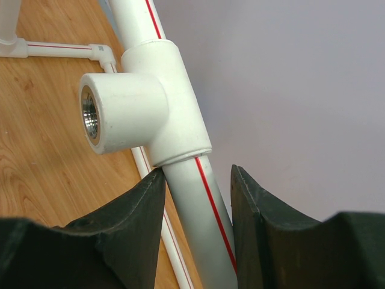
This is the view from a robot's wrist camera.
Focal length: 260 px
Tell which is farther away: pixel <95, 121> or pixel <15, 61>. pixel <15, 61>
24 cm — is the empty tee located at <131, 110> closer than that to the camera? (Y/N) Y
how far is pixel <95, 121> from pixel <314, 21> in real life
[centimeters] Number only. 40.3
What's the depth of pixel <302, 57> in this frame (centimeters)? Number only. 41.9
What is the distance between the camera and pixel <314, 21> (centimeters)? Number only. 39.2
